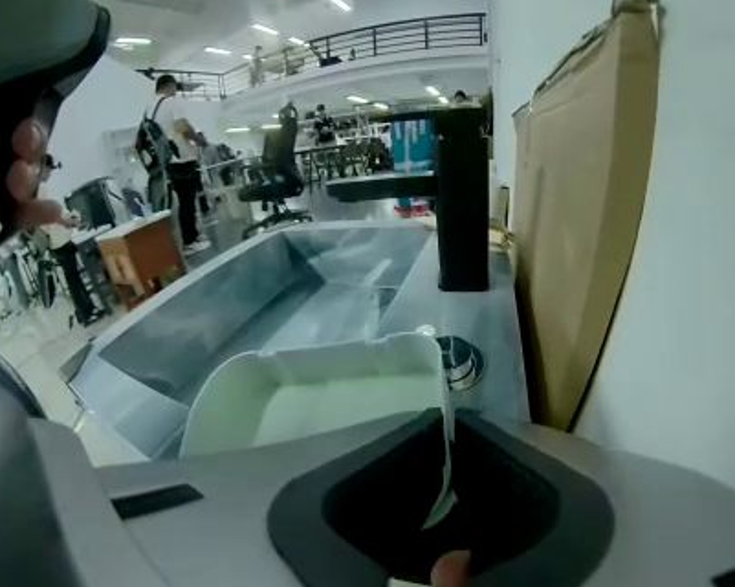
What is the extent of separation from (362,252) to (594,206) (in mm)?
474

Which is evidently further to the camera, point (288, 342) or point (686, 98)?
point (288, 342)

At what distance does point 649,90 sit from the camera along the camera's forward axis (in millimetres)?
48

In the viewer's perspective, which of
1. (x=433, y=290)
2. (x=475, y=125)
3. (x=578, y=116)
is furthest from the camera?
(x=433, y=290)

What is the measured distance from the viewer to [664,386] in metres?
0.058

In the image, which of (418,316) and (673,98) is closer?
(673,98)

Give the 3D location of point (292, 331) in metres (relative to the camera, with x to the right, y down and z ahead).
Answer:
(-0.132, 0.066, 0.501)

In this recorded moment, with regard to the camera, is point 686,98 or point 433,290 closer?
point 686,98

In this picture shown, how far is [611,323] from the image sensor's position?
0.333 ft

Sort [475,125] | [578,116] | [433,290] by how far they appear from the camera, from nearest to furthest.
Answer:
[578,116], [475,125], [433,290]

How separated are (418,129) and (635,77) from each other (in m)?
2.652

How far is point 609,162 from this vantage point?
0.238 ft

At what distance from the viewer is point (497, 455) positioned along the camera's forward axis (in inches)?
3.01

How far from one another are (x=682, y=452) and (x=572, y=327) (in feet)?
0.284

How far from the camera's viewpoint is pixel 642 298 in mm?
74

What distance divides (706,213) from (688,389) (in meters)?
0.055

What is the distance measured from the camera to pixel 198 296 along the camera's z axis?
0.448m

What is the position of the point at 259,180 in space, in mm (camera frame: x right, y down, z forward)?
(-1079, -1042, 2584)

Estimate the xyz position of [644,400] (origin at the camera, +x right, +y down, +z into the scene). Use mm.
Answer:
(103, 47, 70)

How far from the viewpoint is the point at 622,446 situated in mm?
81

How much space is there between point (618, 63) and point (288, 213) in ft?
10.016

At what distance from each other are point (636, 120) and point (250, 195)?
2891 mm

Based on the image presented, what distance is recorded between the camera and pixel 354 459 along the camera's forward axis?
7.8 cm
